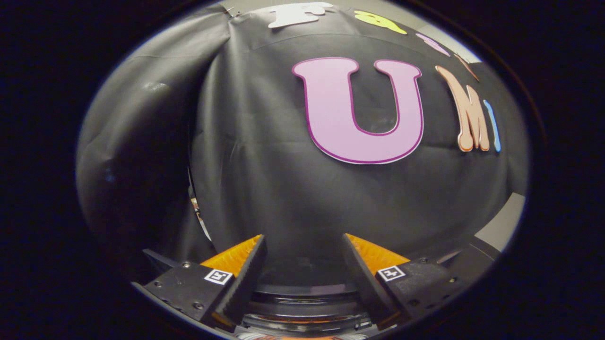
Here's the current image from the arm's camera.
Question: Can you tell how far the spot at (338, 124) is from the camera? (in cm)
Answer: 30.2

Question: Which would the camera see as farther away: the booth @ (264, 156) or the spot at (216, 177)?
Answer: booth @ (264, 156)

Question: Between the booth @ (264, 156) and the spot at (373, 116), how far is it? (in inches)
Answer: 10.1

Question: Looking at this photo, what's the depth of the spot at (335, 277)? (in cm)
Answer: 38.1

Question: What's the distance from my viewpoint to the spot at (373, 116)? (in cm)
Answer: 28.5

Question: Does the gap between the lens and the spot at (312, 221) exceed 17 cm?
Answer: yes

